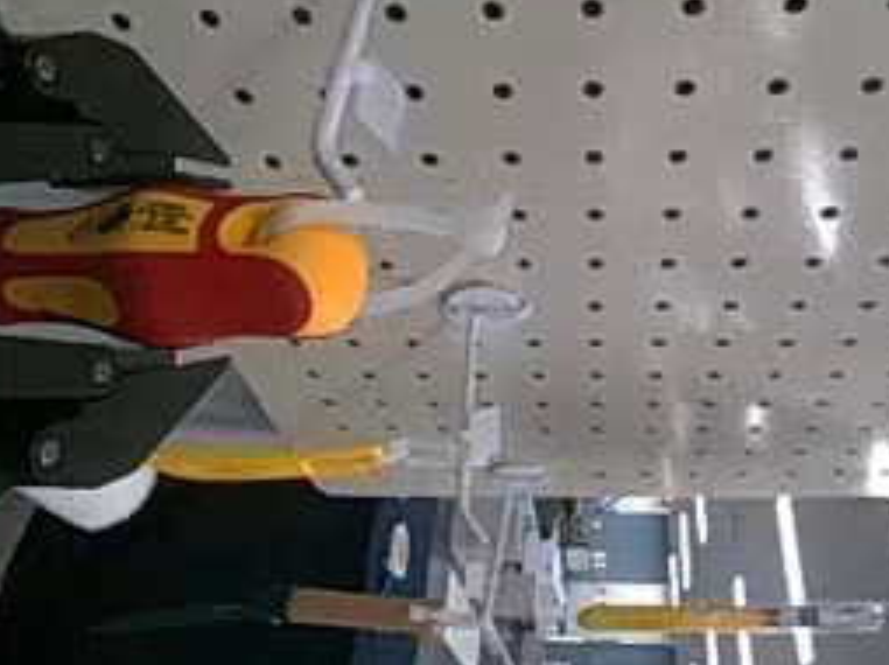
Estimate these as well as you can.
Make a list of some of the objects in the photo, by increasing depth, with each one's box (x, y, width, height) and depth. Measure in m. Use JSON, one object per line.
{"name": "yellow handled tool", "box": [150, 444, 242, 39], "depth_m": 0.294}
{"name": "white metal pegboard hook", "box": [444, 284, 88, 266], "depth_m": 0.332}

